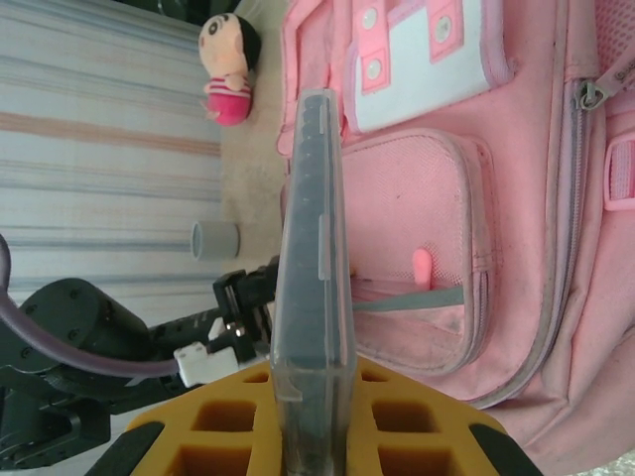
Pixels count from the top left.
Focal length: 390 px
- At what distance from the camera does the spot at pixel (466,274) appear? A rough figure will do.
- The distance from the camera to the spot at pixel (466,274) is 0.20 meters.
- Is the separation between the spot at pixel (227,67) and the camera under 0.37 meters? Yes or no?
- no
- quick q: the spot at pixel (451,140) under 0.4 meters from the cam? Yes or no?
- yes
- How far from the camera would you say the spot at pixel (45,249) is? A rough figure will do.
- Relative to the camera, the spot at pixel (45,249) sits at a depth of 0.73 meters.
